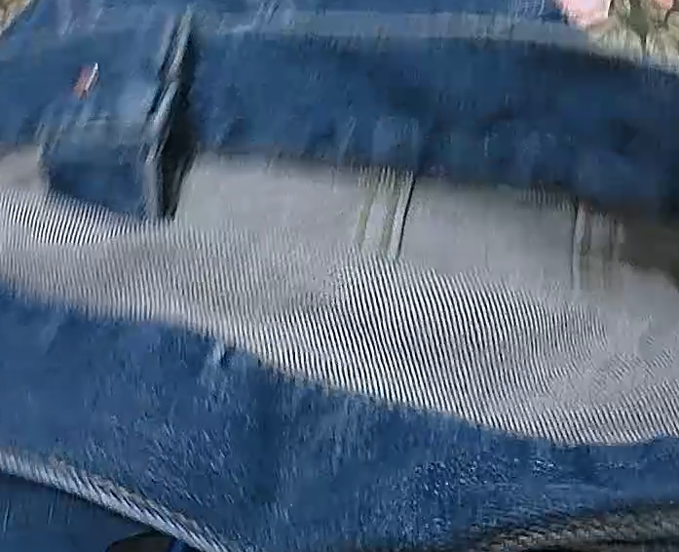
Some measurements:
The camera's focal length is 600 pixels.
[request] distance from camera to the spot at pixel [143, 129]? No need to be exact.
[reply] 15 cm
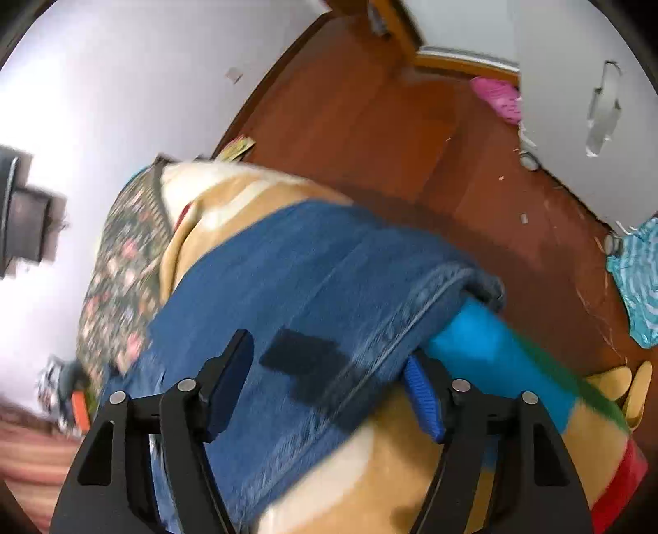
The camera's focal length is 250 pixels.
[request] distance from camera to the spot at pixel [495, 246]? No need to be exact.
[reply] 51 cm
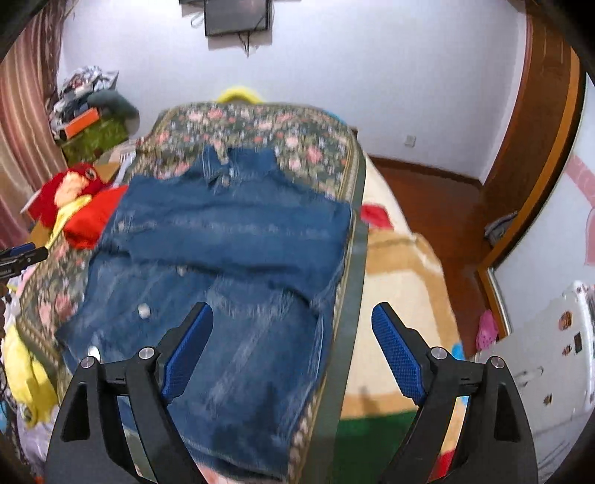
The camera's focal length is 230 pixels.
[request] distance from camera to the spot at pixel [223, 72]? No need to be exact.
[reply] 111 cm
